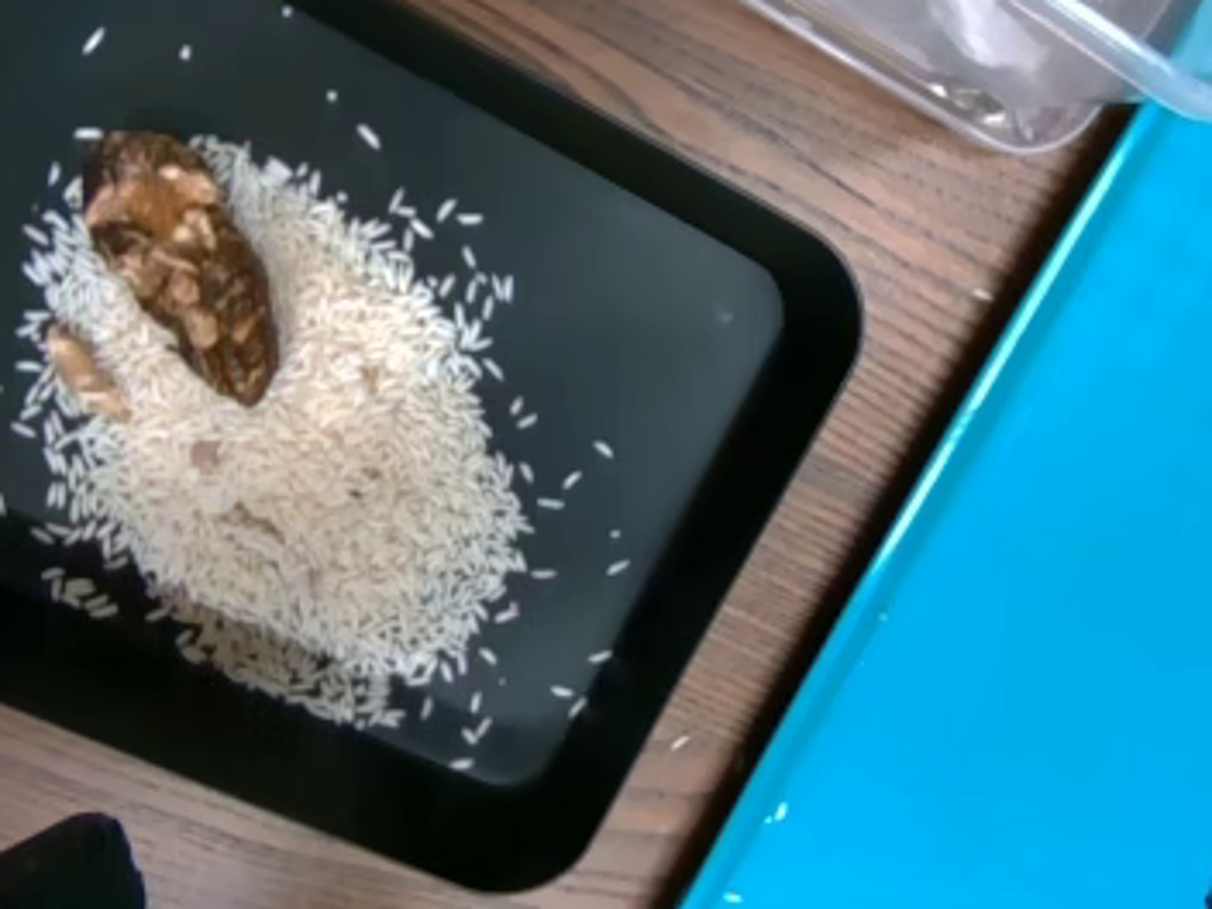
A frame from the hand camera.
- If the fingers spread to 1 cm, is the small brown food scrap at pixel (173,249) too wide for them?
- yes
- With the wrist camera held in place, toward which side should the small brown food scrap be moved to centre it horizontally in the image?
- right
